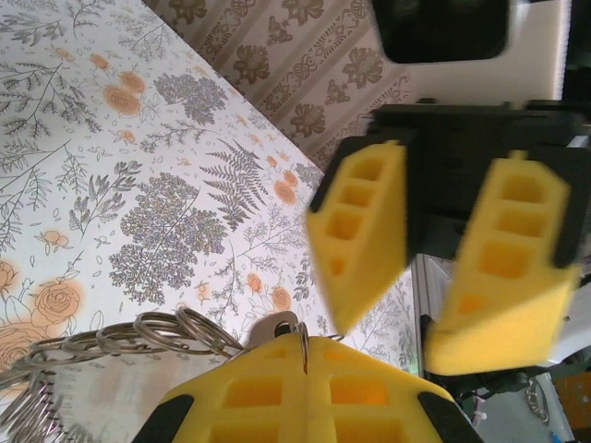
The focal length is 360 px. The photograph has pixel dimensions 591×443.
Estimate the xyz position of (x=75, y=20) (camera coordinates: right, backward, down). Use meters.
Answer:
(-0.260, -0.414, -0.234)

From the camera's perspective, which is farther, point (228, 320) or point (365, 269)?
point (228, 320)

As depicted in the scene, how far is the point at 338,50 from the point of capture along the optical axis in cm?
59.4

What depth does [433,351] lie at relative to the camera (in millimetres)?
85

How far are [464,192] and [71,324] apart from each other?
0.876 ft

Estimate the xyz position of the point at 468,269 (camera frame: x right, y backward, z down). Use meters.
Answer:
(0.043, -0.092, 0.012)

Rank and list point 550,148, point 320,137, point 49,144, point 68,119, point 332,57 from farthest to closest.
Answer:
point 320,137
point 332,57
point 68,119
point 49,144
point 550,148

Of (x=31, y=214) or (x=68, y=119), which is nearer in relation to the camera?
(x=31, y=214)

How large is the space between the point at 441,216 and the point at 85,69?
0.408m

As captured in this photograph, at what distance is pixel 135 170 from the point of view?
0.363 m

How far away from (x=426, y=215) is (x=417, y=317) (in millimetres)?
509

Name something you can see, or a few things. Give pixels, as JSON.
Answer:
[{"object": "keyring", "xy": [303, 333]}]

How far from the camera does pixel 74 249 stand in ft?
0.922

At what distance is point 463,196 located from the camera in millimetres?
144

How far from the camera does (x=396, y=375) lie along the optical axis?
7.0cm

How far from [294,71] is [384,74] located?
6.12 inches

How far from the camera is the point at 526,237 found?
91 mm

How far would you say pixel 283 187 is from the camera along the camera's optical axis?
535 mm
